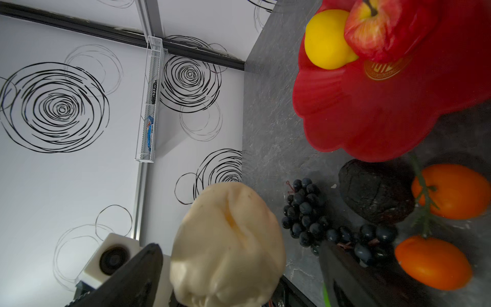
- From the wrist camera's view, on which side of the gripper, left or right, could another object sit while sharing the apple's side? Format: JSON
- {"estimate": "right"}
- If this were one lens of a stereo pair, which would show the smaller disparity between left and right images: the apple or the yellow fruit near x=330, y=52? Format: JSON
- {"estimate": "the yellow fruit"}
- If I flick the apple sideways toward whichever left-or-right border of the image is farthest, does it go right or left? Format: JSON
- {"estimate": "left"}
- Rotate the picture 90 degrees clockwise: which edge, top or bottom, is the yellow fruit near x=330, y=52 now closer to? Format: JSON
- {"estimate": "bottom"}
